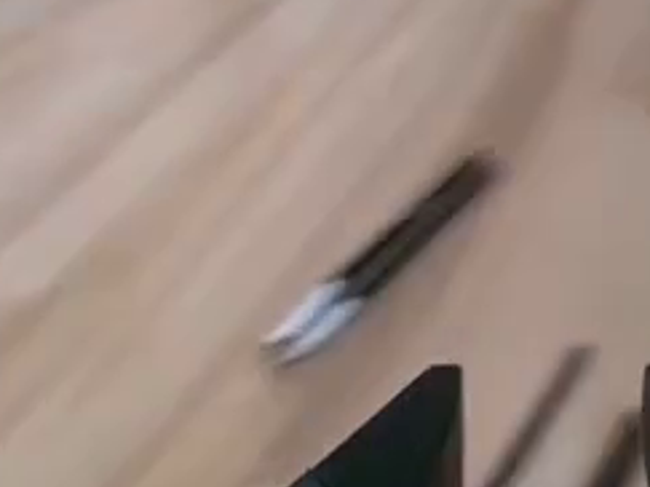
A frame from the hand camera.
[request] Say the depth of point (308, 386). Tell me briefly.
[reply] About 29.4 cm.
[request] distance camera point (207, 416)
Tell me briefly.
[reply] Close to 28.3 cm.
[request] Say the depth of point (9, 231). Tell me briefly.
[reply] 32.6 cm, roughly.
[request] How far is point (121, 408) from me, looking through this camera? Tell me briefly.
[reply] The depth is 28.3 cm.
